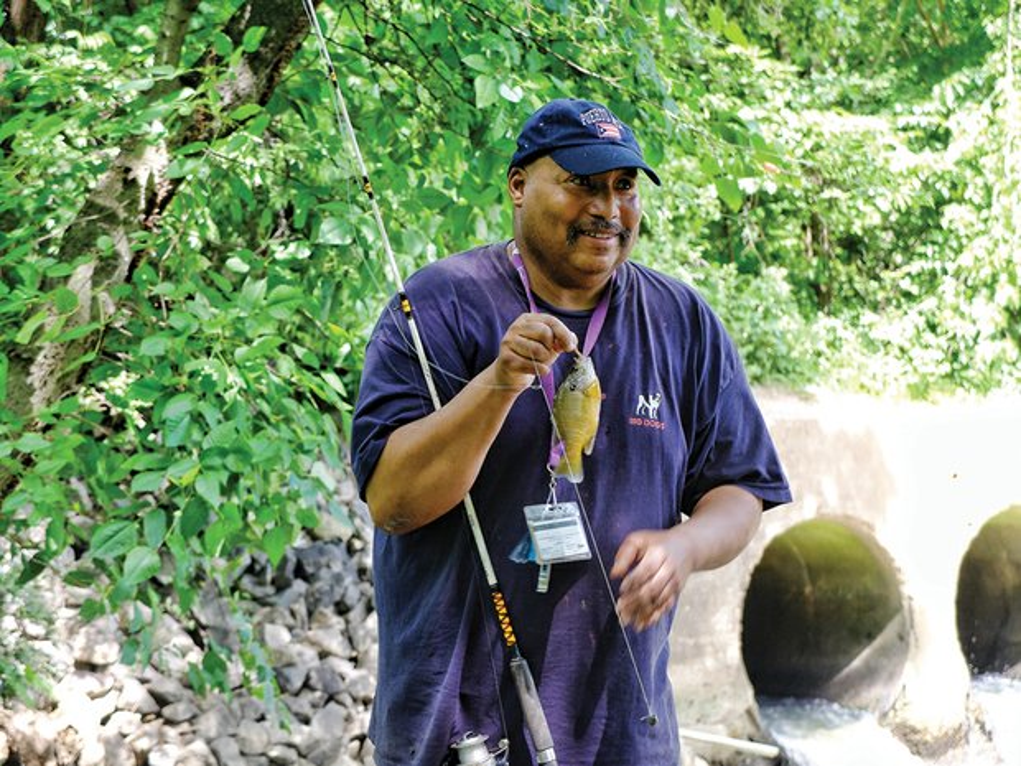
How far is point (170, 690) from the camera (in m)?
5.465
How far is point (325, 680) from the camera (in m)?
6.148
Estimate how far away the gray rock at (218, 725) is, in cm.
552.0
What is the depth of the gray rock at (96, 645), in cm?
532.8
